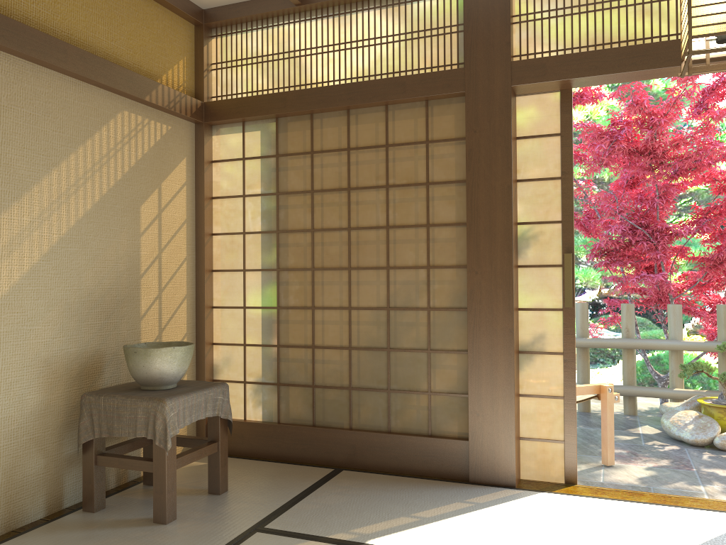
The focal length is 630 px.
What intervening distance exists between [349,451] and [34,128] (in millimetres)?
2499

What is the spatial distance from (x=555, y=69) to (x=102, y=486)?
10.6 ft

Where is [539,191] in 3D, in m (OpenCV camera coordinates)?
(1.02, -0.47, 3.63)

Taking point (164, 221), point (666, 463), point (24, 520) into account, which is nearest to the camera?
point (24, 520)

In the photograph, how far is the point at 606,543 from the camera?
272 cm

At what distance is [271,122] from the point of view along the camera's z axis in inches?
164

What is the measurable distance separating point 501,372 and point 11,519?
2548 mm

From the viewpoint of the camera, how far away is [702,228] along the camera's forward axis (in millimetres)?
6395

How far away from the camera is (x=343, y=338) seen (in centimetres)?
396

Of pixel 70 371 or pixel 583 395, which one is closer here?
pixel 70 371

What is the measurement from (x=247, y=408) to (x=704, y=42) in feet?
10.9

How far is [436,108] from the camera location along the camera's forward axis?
3.75 m

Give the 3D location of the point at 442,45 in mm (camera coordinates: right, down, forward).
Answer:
(470, -1348, 3741)

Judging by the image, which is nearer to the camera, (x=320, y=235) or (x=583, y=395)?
(x=320, y=235)

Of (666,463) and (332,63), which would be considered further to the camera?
(666,463)

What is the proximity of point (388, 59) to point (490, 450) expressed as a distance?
239cm

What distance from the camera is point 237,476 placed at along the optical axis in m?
3.70

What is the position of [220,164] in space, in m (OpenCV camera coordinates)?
(-0.97, -0.74, 4.30)

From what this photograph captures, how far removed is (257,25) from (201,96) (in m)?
0.60

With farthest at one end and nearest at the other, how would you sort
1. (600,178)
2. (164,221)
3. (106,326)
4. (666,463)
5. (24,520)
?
(600,178), (666,463), (164,221), (106,326), (24,520)

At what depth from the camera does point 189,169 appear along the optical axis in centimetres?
422

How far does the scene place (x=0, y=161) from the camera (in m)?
2.90

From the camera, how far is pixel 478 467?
354cm
